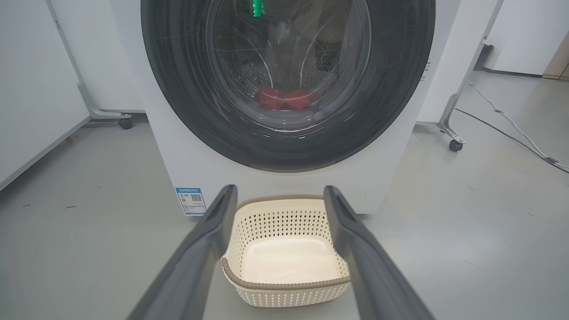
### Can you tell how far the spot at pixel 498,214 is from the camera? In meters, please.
0.700 meters

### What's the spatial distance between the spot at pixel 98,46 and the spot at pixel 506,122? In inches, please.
88.7 inches

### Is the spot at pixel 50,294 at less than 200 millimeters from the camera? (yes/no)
no

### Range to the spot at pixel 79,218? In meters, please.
0.629 meters

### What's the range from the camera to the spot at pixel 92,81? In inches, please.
37.5 inches

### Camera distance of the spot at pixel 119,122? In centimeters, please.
106.6 centimeters

